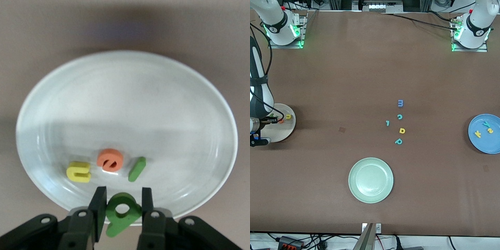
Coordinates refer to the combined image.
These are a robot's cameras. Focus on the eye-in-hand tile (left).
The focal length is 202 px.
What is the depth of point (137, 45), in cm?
15.9
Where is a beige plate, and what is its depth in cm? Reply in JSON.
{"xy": [127, 94], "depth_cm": 17.6}
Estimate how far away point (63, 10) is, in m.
0.147
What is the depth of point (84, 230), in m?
0.103
